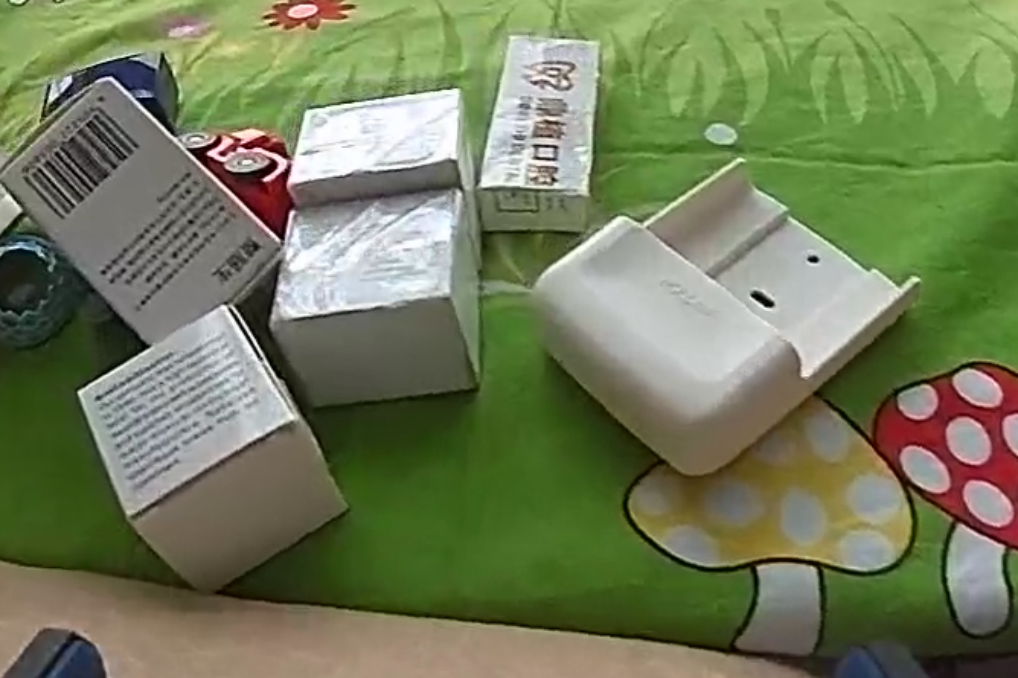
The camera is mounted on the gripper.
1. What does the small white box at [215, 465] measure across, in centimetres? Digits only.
4.1
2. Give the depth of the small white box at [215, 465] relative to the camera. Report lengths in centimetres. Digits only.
18.1
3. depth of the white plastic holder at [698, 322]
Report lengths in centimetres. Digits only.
20.4
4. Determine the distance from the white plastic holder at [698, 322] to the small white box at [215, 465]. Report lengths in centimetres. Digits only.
10.8
